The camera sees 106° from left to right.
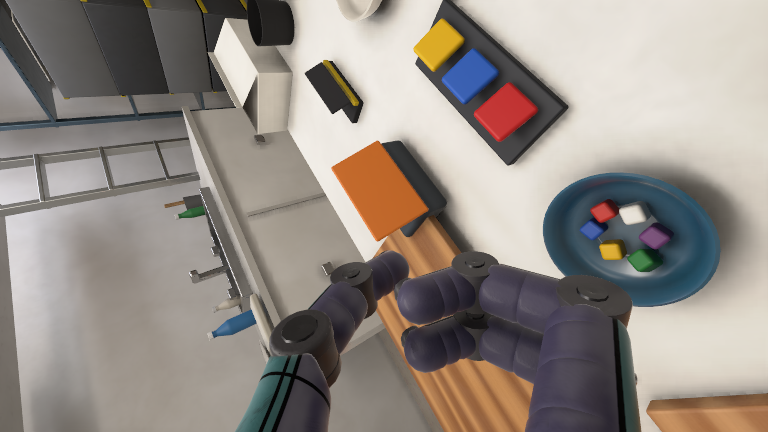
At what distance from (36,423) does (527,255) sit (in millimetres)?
2655

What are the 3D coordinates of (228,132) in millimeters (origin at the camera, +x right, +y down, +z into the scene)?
(-873, -469, 1622)

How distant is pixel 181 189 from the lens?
2607 mm

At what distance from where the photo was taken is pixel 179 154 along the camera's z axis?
9.177 feet

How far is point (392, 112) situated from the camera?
445 mm

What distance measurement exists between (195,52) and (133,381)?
201.2 centimetres

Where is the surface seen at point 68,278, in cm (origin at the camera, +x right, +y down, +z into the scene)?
(-216.4, 42.9, 198.1)

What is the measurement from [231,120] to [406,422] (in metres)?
2.42

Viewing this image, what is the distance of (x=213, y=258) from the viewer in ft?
7.78

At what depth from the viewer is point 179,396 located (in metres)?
1.84

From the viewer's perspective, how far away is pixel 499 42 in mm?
289

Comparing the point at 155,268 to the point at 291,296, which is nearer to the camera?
the point at 291,296

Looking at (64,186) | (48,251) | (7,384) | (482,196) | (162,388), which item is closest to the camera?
(482,196)

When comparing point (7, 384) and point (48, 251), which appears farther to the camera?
point (48, 251)

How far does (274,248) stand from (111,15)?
49.43 inches

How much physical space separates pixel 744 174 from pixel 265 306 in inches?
50.40

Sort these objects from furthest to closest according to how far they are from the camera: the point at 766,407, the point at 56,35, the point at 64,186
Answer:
the point at 64,186 > the point at 56,35 > the point at 766,407

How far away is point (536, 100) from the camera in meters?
0.27

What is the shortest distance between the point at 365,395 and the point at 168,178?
2.05 meters

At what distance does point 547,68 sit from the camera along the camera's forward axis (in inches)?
10.32

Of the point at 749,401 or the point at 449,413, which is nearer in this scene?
the point at 749,401

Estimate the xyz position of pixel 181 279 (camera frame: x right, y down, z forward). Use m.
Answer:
(-1.549, 0.486, 2.208)

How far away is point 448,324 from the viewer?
0.07m
